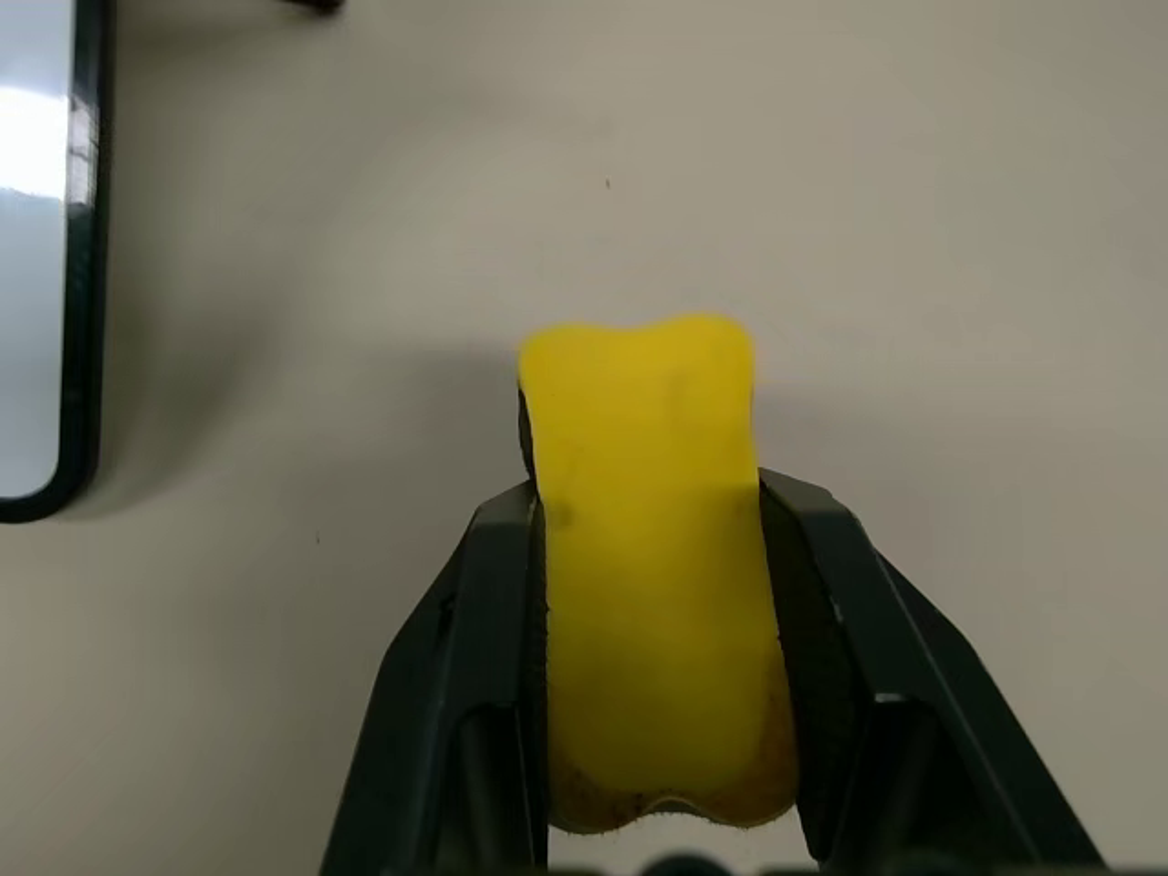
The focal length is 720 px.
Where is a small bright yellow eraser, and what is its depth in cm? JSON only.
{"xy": [667, 676], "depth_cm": 8.0}
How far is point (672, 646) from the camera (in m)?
0.081
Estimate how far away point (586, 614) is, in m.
0.083
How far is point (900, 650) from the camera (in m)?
0.063
